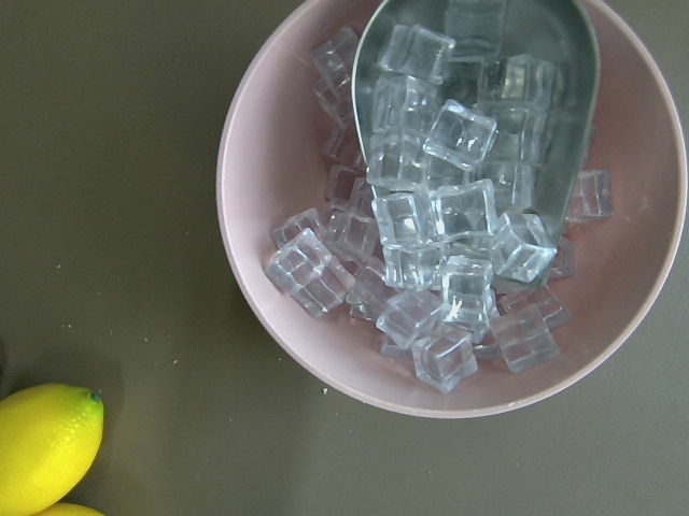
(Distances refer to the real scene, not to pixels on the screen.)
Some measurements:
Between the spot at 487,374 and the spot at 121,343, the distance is 231 millimeters.
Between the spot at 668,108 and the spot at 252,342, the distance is 255 millimeters.
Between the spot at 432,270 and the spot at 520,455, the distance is 166 millimeters.
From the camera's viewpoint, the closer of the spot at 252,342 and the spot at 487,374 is the spot at 487,374.
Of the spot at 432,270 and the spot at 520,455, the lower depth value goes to the spot at 432,270.
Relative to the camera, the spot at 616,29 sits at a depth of 207 millimeters.
